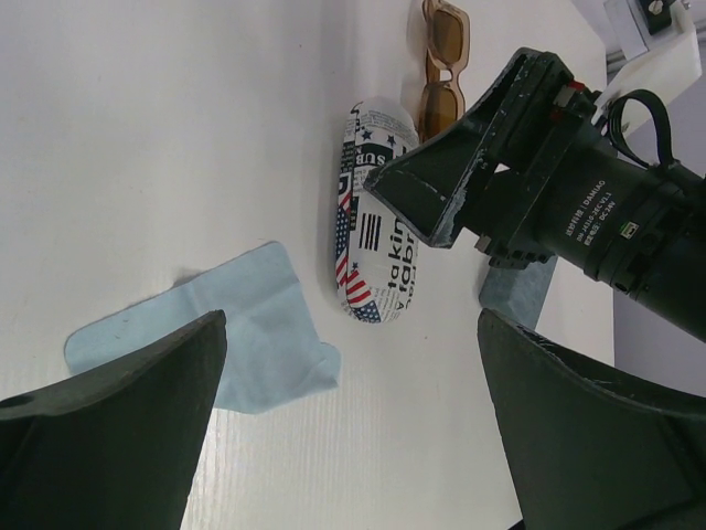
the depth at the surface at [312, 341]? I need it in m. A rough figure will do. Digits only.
0.28

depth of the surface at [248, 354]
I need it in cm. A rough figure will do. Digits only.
25

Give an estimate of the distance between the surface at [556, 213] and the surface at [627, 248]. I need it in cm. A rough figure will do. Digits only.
4

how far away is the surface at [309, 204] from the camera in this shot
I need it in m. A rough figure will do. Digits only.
0.29

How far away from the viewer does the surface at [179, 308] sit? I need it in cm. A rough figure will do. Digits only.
22

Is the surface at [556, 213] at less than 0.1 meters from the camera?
No.

